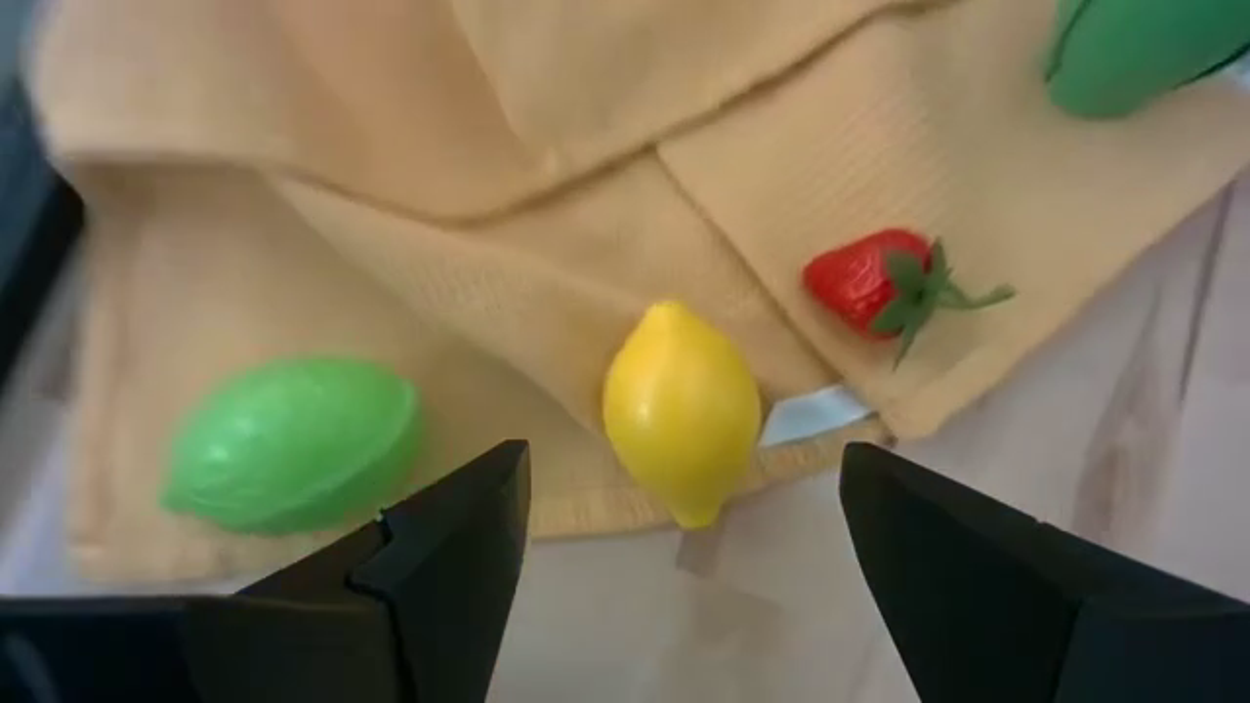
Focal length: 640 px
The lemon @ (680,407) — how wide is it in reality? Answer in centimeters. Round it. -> ~5 cm
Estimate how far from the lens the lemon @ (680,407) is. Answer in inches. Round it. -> ~7 in
